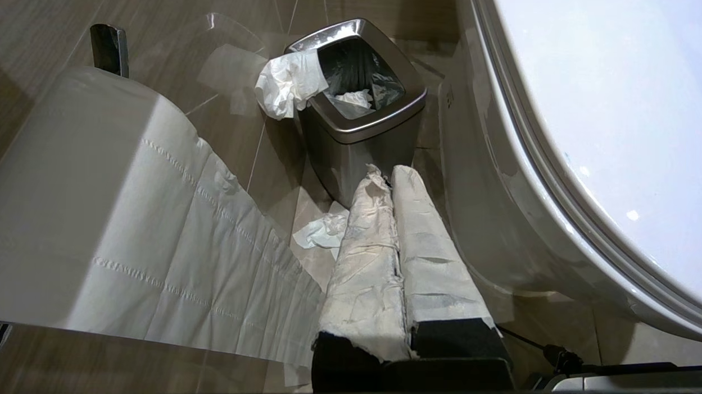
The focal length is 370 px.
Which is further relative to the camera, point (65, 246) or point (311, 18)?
point (311, 18)

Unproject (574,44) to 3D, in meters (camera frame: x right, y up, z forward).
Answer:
(0.236, 0.161, 0.385)

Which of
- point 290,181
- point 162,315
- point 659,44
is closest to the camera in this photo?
point 162,315

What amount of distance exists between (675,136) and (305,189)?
0.662m

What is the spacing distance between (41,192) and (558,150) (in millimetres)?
365

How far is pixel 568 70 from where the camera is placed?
1.217 ft

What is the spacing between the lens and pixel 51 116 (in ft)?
0.476

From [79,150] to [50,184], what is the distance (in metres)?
0.016

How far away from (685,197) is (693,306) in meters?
0.090

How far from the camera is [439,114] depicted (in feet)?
3.069

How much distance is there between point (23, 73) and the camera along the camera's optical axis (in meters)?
0.202

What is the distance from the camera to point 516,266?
1.900 ft

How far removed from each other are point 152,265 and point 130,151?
53mm

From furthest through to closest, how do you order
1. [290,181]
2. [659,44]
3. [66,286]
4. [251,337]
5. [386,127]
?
[290,181], [386,127], [659,44], [251,337], [66,286]

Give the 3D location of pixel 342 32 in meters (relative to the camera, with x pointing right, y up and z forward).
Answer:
(-0.015, 0.291, 0.649)

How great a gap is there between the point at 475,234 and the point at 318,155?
1.052 ft

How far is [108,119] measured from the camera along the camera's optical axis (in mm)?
150

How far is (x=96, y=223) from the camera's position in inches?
5.56

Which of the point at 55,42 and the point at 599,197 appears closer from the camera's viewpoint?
the point at 55,42

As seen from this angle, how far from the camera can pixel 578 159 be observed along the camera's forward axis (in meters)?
0.327

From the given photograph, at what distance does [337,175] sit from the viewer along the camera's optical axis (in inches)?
27.06

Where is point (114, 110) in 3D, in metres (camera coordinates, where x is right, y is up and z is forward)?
(-0.098, 0.036, 0.152)

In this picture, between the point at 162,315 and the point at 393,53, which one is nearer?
the point at 162,315
